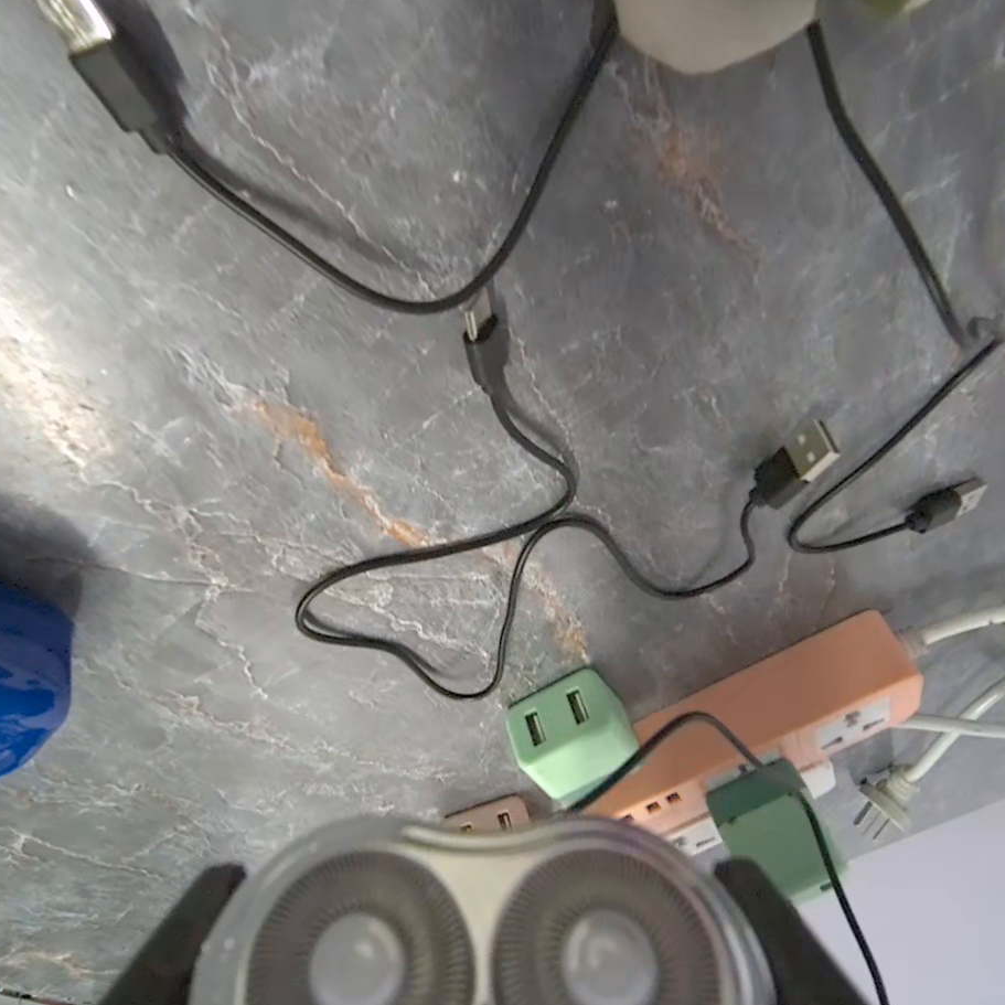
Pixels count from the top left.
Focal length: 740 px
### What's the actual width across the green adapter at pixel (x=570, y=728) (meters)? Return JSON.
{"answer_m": 0.044}

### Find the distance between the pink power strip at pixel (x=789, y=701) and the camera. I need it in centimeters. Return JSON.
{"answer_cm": 31.4}

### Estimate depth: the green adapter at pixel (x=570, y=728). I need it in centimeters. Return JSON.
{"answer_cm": 27.6}

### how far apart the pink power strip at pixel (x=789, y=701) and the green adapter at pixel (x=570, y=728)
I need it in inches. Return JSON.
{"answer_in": 4.1}

